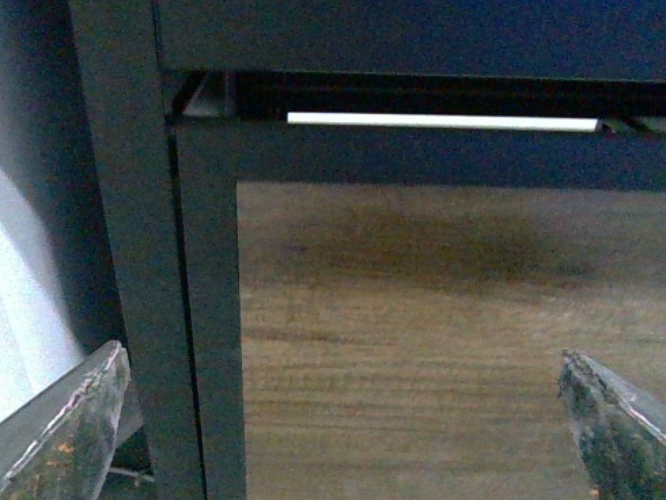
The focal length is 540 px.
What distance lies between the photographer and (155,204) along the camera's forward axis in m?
0.252

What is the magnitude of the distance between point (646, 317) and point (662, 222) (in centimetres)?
6.1

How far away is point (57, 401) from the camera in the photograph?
76mm

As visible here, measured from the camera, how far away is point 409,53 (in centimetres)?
21.5

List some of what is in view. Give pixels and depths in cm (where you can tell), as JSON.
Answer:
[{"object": "wood-grain panel", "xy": [431, 353], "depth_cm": 32.1}, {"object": "black corner post", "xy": [125, 190]}]

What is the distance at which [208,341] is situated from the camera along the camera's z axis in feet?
0.992

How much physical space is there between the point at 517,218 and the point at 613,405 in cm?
19.5

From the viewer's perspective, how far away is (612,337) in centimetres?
31.5

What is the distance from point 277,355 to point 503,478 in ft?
0.622

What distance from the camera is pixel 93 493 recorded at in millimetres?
85

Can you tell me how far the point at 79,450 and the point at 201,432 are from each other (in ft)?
0.933

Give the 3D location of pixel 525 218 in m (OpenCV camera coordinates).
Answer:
(0.094, -0.016, 0.273)

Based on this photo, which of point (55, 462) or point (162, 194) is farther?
point (162, 194)

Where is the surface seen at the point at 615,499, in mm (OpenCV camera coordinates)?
(45, 39, 88)

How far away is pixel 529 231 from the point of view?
277 mm

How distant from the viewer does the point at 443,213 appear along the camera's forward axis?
10.63 inches

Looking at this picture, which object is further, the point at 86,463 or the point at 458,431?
the point at 458,431

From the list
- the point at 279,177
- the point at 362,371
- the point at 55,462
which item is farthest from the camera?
the point at 362,371
